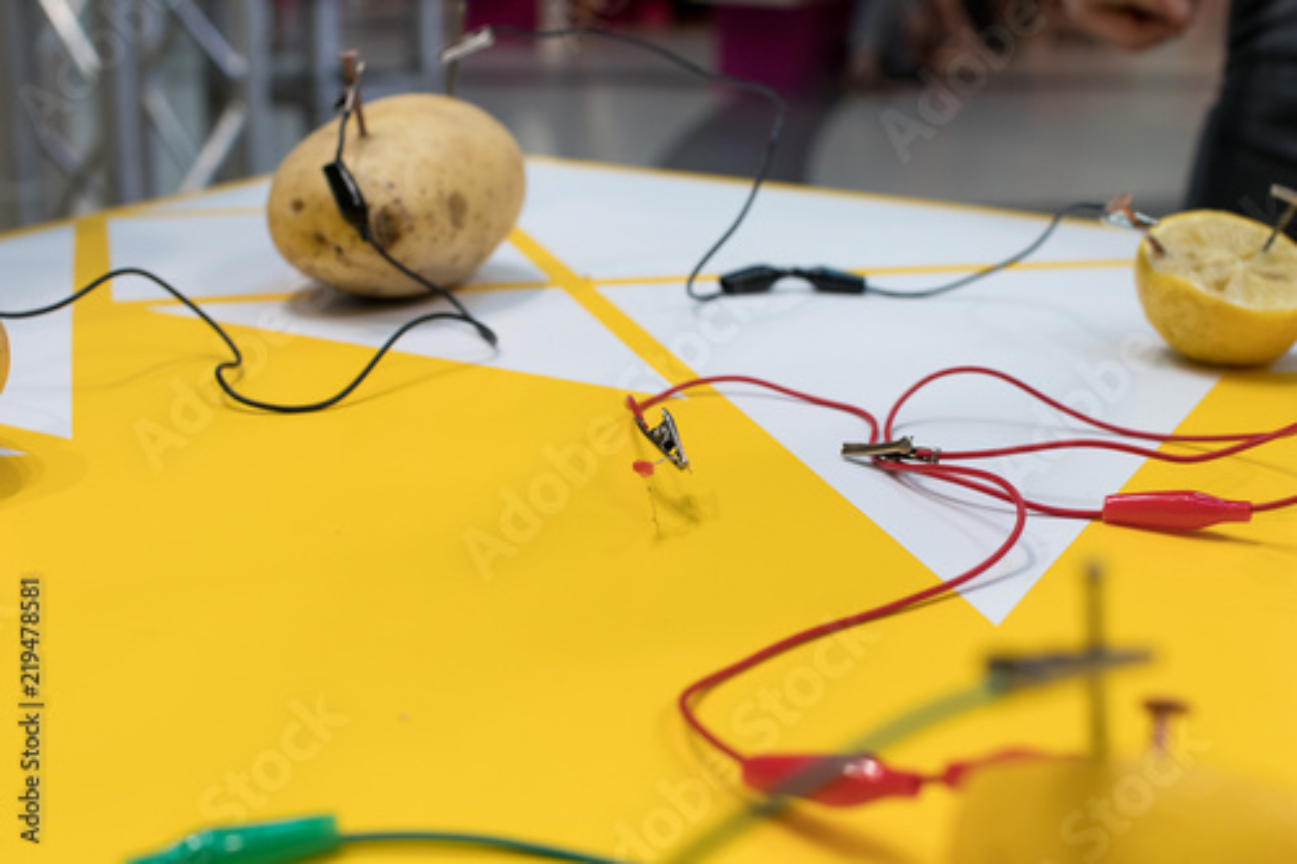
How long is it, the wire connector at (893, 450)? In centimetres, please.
3.0 centimetres
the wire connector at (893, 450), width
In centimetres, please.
0.6 centimetres
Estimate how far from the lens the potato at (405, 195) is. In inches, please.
27.7 inches
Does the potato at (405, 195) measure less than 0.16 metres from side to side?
Yes
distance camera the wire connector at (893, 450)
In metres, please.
0.579 metres
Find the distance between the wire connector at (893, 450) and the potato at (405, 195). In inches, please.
9.0 inches
